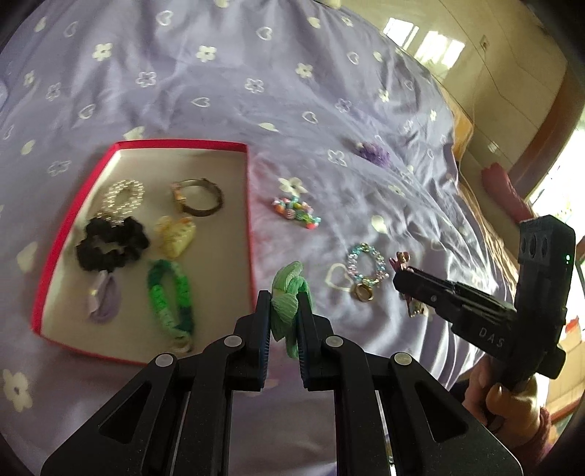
Pixel column 137, row 300 sits 6.5 inches from the camera.
Measured from the camera, the closer of the yellow clip near column 175, row 234 and pixel column 434, row 109 is the yellow clip near column 175, row 234.
The straight-line distance between the red tray near column 222, row 256 and the black scrunchie near column 109, row 243 is 4.9 inches.
Relative to the camera, the red tray near column 222, row 256 sits at a depth of 8.5 inches.
Pixel column 425, row 174 is farther from the camera than the black scrunchie near column 109, row 243 by 17.5 inches.
The distance from the camera to pixel column 122, row 212 is 8.1 inches.
Seen from the camera, pixel column 376, row 330 lies at a depth of 8.1 inches.
Of the two, pixel column 273, row 286 and pixel column 212, row 356, the one nearest the camera is pixel column 212, row 356.
